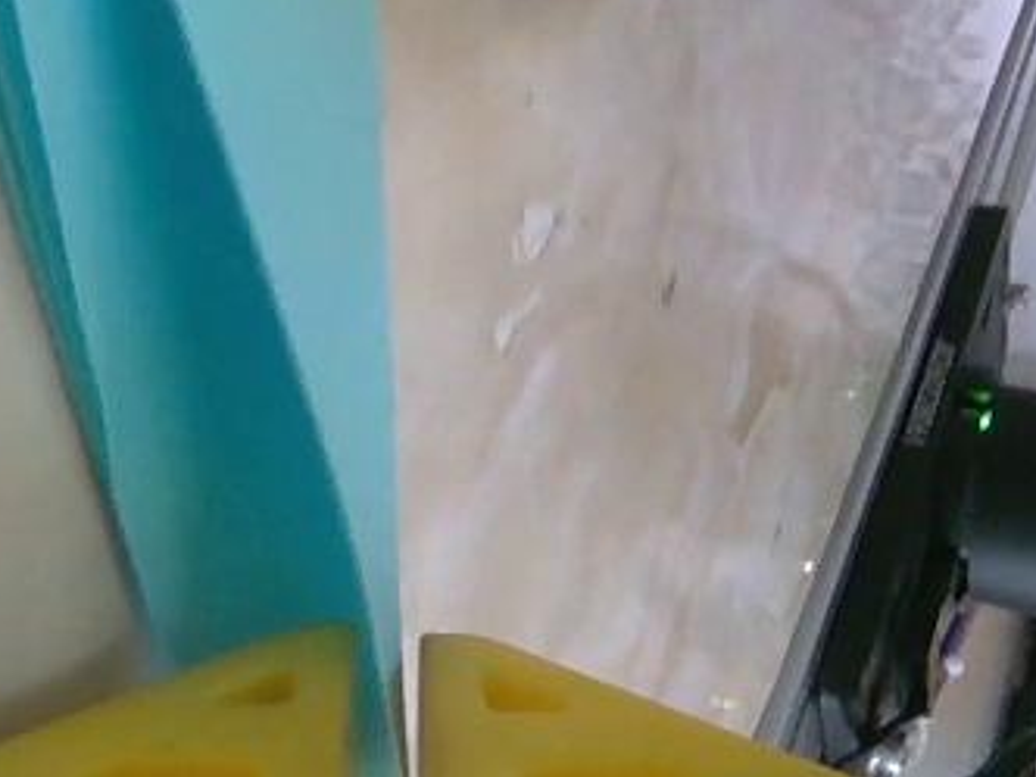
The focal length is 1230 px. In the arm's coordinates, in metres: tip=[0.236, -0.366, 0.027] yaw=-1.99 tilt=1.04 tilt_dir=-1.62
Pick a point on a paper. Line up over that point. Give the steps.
Paper: at (219, 141)
Going straight down, the gripper lands at: (389, 692)
Offset right in the image ≈ -0.012 m
Offset up in the image ≈ 0.043 m
Image right, in the arm's axes = (cos(yaw), sin(yaw)) = (cos(-1.99), sin(-1.99)) = (-0.407, -0.913)
Image up, in the arm's axes = (-sin(yaw), cos(yaw)) = (0.913, -0.407)
Move = offset right × image right + offset up × image up = -0.012 × (-0.407, -0.913) + 0.043 × (0.913, -0.407) = (0.044, -0.007) m
Target = tip + move = (0.236, -0.366) + (0.044, -0.007) = (0.280, -0.373) m
Distance to move = √(0.044² + (-0.007)²) = 0.045 m
Lined up before the move (within 0.02 m)? 0.045 ≥ 0.02, so no
